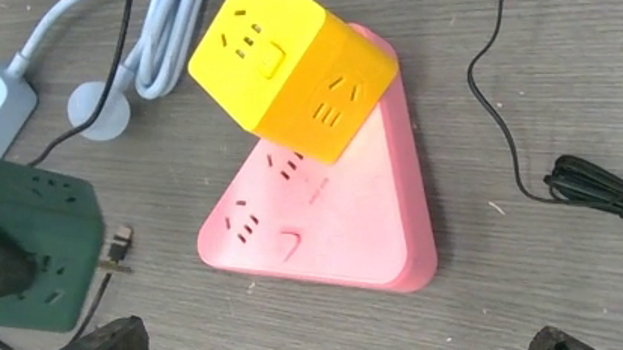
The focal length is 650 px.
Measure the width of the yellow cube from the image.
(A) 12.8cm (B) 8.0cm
(B) 8.0cm
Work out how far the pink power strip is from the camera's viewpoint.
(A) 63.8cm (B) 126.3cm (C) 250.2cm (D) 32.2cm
(D) 32.2cm
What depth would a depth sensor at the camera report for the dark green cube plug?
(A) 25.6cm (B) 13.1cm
(A) 25.6cm
